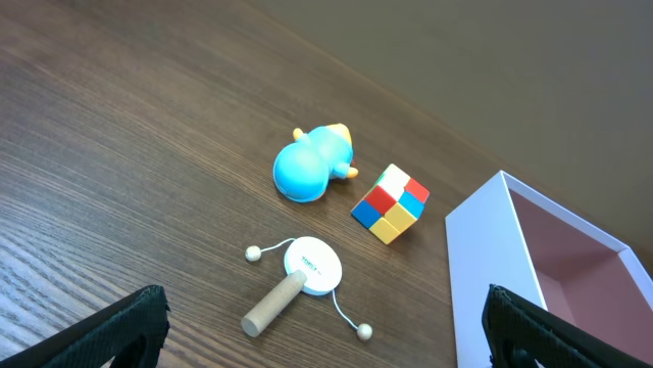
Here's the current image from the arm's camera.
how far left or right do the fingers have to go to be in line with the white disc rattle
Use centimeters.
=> Left 1.2 centimetres.
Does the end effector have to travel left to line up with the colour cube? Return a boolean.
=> False
